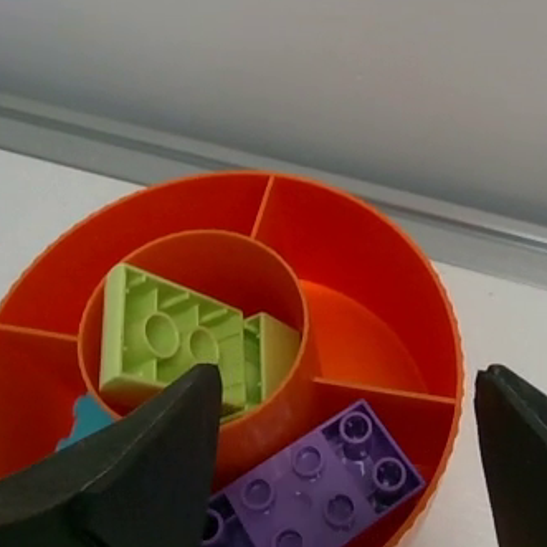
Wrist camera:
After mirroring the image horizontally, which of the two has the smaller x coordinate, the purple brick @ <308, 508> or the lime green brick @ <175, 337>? the purple brick
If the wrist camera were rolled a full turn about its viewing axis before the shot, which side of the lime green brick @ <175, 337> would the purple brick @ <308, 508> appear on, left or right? right
